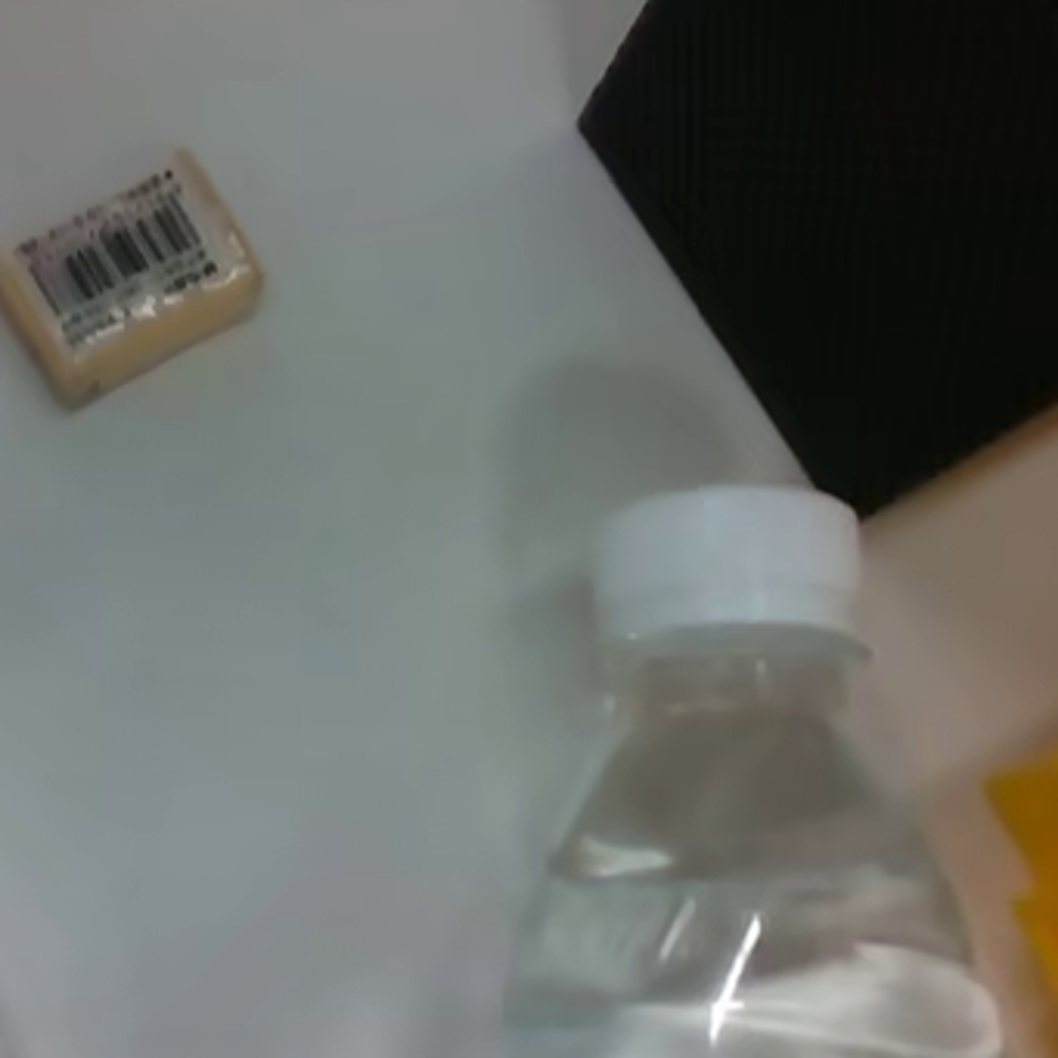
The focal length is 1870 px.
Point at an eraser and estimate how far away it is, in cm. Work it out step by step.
Location: (147, 271)
Opposite edges: (20, 334), (238, 223)
Span in pixels = √((238 − 20)² + (334 − 223)²) = 245 px
Physical span ≈ 3.3 cm
Depth = focal length × physical span ÷ span in pixels = 1870 × 3.3 ÷ 245 = 25.2 cm
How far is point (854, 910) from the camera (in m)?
0.197
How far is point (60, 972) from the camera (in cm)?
24.0
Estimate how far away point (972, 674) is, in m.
0.265
